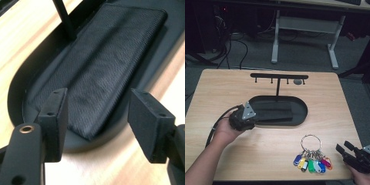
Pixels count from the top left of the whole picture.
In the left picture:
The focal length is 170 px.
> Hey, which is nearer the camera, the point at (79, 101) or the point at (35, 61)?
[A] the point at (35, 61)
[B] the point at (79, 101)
B
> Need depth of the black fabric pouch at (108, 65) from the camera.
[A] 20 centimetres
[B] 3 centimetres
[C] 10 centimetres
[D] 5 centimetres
A
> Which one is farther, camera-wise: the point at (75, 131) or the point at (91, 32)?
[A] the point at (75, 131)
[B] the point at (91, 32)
B
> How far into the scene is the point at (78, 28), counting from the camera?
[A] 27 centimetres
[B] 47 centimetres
A
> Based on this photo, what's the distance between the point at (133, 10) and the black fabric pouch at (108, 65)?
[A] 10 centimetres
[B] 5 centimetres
A
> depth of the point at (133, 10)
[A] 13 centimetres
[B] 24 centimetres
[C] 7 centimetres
B
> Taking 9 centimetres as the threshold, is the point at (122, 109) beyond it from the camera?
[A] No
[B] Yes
B
